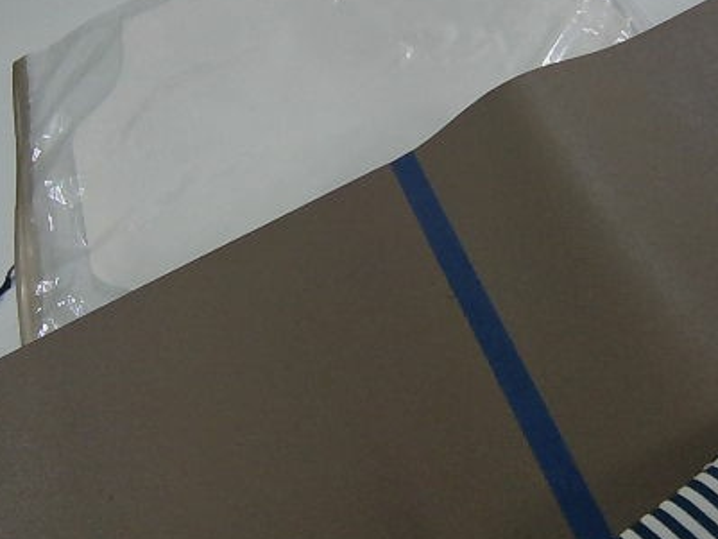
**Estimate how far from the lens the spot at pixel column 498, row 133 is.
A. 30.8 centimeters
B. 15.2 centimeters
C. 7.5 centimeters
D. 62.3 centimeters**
A.

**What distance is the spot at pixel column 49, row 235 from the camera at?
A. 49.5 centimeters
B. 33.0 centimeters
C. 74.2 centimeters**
A.

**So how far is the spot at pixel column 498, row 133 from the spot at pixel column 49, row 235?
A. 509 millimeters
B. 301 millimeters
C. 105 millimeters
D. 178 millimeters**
B.

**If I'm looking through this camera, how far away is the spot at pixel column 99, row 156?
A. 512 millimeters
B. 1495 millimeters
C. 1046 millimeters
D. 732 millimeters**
A.

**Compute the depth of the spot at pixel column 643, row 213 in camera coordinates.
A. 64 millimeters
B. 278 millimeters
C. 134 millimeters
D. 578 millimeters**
B.

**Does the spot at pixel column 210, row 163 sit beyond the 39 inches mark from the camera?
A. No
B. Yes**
A.

